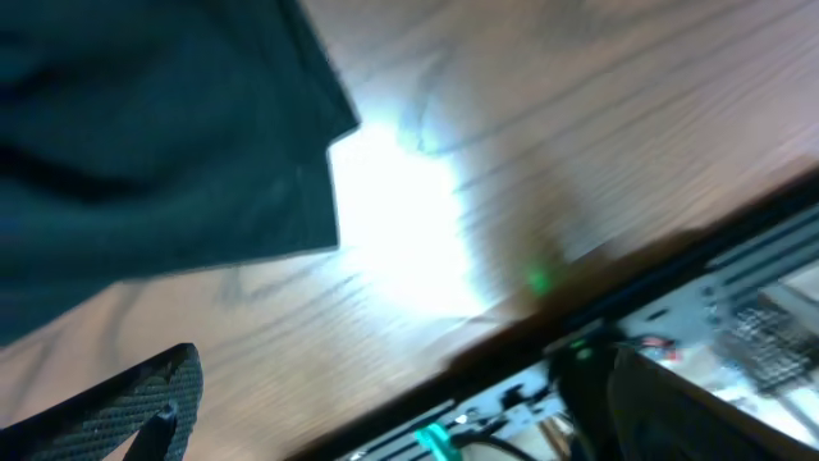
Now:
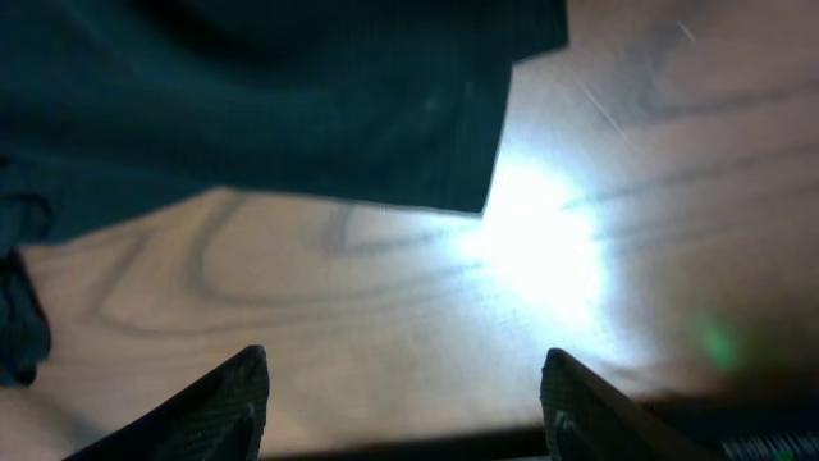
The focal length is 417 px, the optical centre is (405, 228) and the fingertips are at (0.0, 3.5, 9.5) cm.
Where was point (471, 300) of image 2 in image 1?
[353, 304]
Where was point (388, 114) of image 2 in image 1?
[246, 198]
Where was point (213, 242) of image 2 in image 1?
[122, 326]
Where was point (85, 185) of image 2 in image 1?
out of view
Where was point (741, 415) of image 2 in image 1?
[559, 320]
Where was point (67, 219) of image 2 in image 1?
out of view
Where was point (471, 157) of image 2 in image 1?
[318, 211]
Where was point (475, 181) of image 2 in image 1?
[325, 226]
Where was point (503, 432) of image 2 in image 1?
[410, 390]
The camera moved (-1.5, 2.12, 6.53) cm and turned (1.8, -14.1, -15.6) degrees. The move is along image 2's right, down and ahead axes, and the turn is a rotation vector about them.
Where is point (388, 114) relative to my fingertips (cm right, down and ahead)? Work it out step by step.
Match in image 1: (246, 198)
Lens distortion: small
With the camera's turn undone = (246, 198) rotated by (-1.8, 14.1, 15.6) degrees = (366, 187)
Shift in y = 187 - 114 = 73 px
Pixels from centre = 187 - 228 = -41 px
Depth = (focal length * move down - pixels from centre * move ahead) / shift = (417 * 2.12 - (-41) * 6.53) / 73 = (884.04 - (-267.73)) / 73 = 1151.77 / 73 = 15.8 cm
Right of the camera = (x - centre x) * depth / focal length = (388 - 405) * 15.8 / 417 = -0.6 cm
Down from the camera = (y - centre y) * depth / focal length = (114 - 228) * 15.8 / 417 = -4.3 cm
Offset = (right, down, depth) - fingertips = (-0.6, -4.3, 15.8) - (0.0, 3.5, 9.5) = (-0.6, -7.8, 6.3) cm
Between the fingers? no
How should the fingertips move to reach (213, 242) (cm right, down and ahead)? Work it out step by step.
Match in image 1: (122, 326)
Lens distortion: small
With the camera's turn undone = (122, 326) rotated by (-1.8, 14.1, 15.6) degrees = (236, 269)
Shift in y = 269 - 242 = 27 px
Pixels from centre = 269 - 228 = 41 px
Depth = (focal length * move down - pixels from centre * move ahead) / shift = (417 * 2.12 - 41 * 6.53) / 27 = (884.04 - 267.73) / 27 = 616.31 / 27 = 22.8 cm
Right of the camera = (x - centre x) * depth / focal length = (213 - 405) * 22.8 / 417 = -10.5 cm
Down from the camera = (y - centre y) * depth / focal length = (242 - 228) * 22.8 / 417 = 0.8 cm
Offset = (right, down, depth) - fingertips = (-10.5, 0.8, 22.8) - (0.0, 3.5, 9.5) = (-10.5, -2.7, 13.3) cm
Between the fingers? no
